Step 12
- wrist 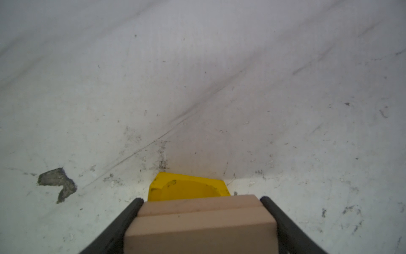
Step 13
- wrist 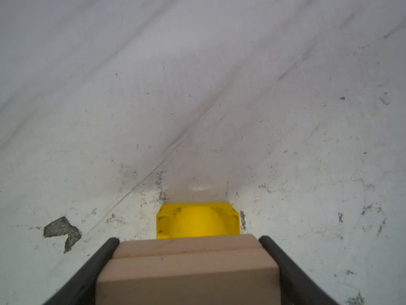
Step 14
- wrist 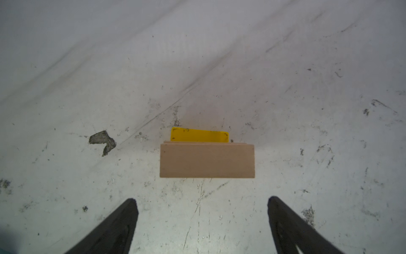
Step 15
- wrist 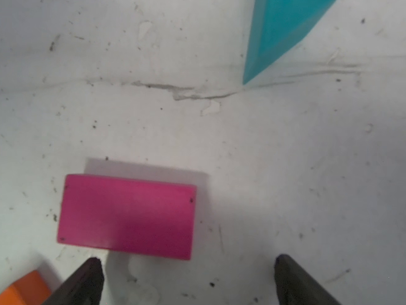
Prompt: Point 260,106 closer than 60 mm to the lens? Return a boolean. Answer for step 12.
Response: False

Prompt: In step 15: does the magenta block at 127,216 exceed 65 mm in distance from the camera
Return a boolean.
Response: True

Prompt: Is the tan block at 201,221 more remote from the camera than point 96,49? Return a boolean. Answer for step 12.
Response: False

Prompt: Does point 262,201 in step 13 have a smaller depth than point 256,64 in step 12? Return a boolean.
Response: False

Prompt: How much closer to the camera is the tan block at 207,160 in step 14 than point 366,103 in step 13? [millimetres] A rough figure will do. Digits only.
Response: 55

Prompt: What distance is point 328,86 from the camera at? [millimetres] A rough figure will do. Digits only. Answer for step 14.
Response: 179

